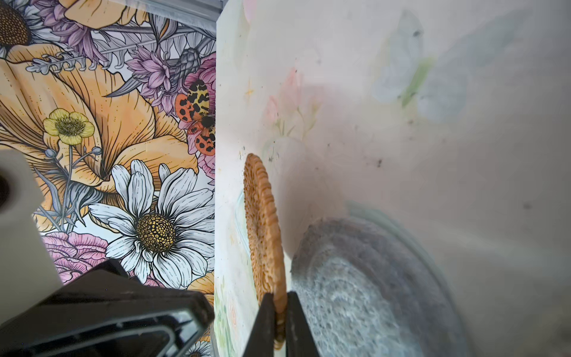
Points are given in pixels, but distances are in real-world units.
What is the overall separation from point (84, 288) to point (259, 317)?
94 millimetres

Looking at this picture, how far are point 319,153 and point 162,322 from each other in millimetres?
115

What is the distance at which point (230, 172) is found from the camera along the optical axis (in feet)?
1.089

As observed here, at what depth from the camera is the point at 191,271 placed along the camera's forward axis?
0.561 metres

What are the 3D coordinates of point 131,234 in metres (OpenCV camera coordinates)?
(-0.343, 0.099, 0.464)

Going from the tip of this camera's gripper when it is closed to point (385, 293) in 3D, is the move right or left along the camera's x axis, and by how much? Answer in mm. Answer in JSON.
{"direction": "right", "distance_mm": 47}

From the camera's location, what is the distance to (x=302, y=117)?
0.474ft

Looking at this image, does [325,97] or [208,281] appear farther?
[208,281]

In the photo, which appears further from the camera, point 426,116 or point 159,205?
point 159,205

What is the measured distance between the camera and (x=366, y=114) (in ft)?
0.319

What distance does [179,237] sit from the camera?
0.518 meters

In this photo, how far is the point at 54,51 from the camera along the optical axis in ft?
1.090

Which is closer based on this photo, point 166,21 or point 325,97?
point 325,97

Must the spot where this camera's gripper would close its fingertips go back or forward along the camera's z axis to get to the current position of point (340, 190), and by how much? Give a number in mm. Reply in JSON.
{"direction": "forward", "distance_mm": 20}

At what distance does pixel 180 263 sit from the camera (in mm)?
539

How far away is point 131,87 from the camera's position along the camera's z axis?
39.0 centimetres

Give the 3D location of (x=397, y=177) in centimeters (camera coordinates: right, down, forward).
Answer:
(5.0, -0.5, 8.5)

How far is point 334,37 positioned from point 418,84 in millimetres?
61

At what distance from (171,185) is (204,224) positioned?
12.8cm

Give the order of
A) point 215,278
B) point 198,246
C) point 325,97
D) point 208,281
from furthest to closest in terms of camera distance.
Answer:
point 208,281
point 198,246
point 215,278
point 325,97

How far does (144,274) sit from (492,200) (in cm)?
63.2

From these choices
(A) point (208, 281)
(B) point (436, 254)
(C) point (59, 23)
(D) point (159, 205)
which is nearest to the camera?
(B) point (436, 254)

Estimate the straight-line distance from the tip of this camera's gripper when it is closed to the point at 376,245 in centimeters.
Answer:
5.2

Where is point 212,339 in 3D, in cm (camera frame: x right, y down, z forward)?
(-20.1, 42.0, 59.9)

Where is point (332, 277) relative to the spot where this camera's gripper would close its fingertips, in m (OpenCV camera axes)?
(0.031, -0.002, 0.021)

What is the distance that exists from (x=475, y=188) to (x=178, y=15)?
516 mm

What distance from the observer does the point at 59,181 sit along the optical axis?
381mm
